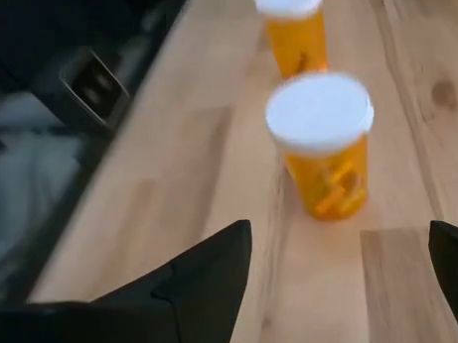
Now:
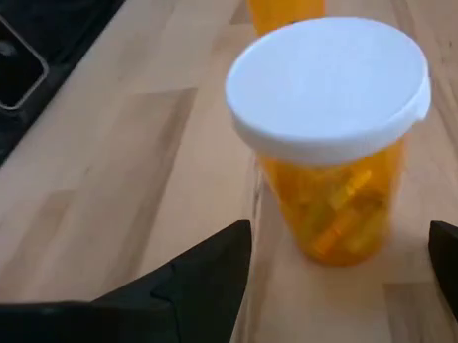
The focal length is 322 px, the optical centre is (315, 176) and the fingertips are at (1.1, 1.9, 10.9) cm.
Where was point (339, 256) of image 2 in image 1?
[332, 215]
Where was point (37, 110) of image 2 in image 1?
[119, 122]
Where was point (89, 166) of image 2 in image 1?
[164, 163]
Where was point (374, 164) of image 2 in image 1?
[346, 156]
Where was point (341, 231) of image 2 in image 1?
[333, 199]
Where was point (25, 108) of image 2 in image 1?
[112, 121]
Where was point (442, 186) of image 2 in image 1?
[403, 172]
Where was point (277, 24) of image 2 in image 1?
[294, 62]
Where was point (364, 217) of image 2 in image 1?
[347, 190]
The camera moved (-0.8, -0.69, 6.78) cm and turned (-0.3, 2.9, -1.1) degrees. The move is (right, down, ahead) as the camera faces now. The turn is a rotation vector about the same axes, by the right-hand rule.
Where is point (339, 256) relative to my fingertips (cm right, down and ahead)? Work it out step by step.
Match in image 1: (332, 215)
Lens distortion: small
Corrected for the turn = (332, 215) rotated by (0.3, -2.9, 1.1) degrees = (315, 213)
Disparity in y = 213 - 256 = -43 px
Pixels from centre = 213 - 176 = 37 px
Depth = (focal length * move down - pixels from centre * move ahead) / disparity = (322 * (-0.69) - 37 * 6.78) / (-43) = (-222.18 - 250.86) / (-43) = -473.04 / (-43) = 11.0 cm
Right of the camera = (x - centre x) * depth / focal length = (339 - 315) * 11.0 / 322 = 0.8 cm
Down from the camera = (y - centre y) * depth / focal length = (256 - 176) * 11.0 / 322 = 2.7 cm
From the fingertips = (right, down, depth) - fingertips = (0.8, 2.7, 11.0) - (1.1, 1.9, 10.9) = (-0.3, 0.8, 0.1) cm
Between the fingers? yes
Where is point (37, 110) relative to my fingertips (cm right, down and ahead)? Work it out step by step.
Match in image 1: (119, 122)
Lens distortion: small
Corrected for the turn = (119, 122) rotated by (0.3, -2.9, 1.1) degrees = (97, 114)
Disparity in x = 97 - 37 = 60 px
Pixels from centre = 97 - 315 = -218 px
Depth = (focal length * move right - pixels from centre * move ahead) / disparity = (322 * (-0.8) - (-218) * 6.78) / 60 = (-257.6 - (-1478.04)) / 60 = 1220.44 / 60 = 20.3 cm
Right of the camera: about -17.8 cm
Down from the camera: about -4.3 cm
From the fingertips = (right, down, depth) - fingertips = (-17.8, -4.3, 20.3) - (1.1, 1.9, 10.9) = (-18.9, -6.2, 9.4) cm
Between the fingers? no
